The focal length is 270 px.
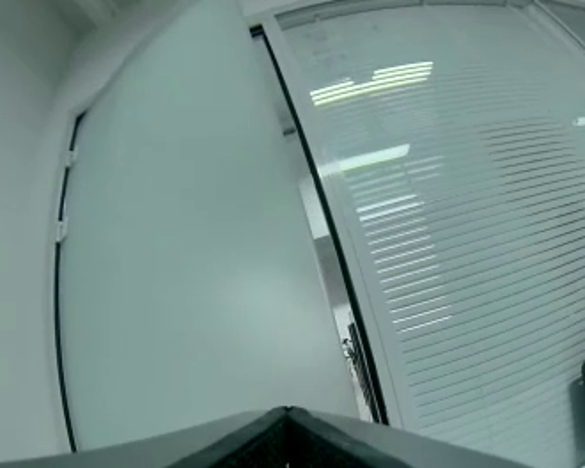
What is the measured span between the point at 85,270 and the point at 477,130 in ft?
3.93

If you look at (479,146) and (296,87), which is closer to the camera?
(479,146)

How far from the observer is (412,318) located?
0.50 metres

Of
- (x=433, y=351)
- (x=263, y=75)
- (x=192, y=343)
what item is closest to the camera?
(x=433, y=351)

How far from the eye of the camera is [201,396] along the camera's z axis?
52.3 cm

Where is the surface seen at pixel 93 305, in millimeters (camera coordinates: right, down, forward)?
(-589, 195, 662)

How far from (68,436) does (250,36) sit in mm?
1501

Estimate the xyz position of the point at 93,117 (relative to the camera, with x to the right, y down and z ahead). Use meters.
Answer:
(-0.855, -0.530, 0.985)

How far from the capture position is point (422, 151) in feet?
2.05

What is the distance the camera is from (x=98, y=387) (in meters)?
0.57

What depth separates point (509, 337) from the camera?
1.467 ft

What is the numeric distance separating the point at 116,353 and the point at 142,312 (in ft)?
0.48

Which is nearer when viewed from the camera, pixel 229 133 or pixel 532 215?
pixel 532 215

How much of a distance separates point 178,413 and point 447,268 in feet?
2.29

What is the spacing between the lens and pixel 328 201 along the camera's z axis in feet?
1.98

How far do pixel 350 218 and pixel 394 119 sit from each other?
0.32m

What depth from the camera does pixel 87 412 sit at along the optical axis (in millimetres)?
553

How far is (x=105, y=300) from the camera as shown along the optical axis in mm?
659

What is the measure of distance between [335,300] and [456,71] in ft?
2.56

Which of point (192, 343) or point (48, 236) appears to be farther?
point (48, 236)

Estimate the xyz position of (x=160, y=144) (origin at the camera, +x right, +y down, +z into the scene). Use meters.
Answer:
(-0.423, -0.298, 0.813)

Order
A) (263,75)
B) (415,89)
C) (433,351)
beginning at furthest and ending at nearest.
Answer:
(263,75) → (415,89) → (433,351)

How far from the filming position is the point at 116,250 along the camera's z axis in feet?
2.32
